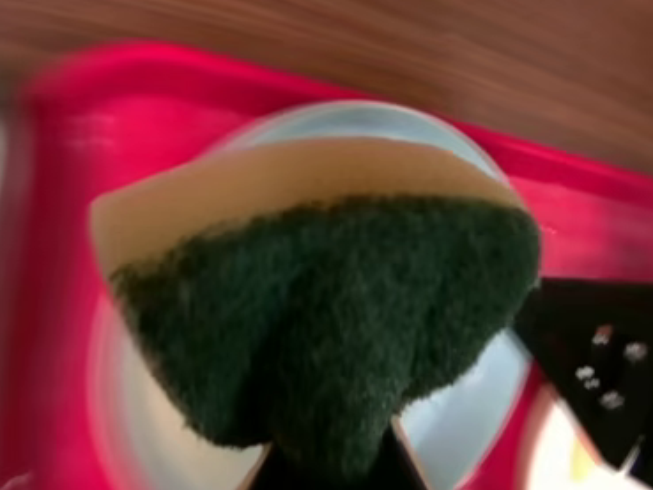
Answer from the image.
distance from camera to the surface at 234,145:
0.200 meters
depth reading for the surface at 255,482:
0.071 meters
depth reading for the sponge at 324,306:
0.069 meters
measured distance the sponge at 324,306 to the surface at 574,170:
0.240 meters
depth at the surface at 630,200:
0.312 meters
the surface at 457,478 camera range:
0.254 meters
viewer distance to the surface at 340,229:
0.070 meters
the surface at 560,53 camera distance:
0.273 meters
